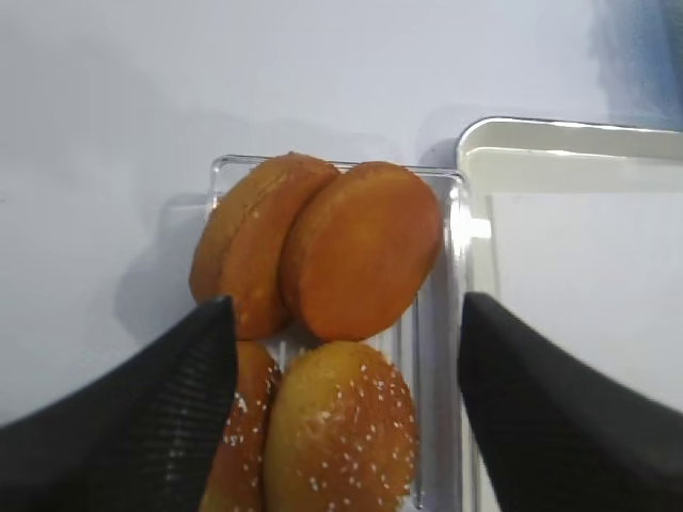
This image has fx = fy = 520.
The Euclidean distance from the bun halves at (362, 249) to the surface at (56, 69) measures 22.1 cm.
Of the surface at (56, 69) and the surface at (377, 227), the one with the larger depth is the surface at (56, 69).
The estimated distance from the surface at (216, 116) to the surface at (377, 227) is 13.5 cm.
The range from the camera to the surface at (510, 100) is 34.3 cm.
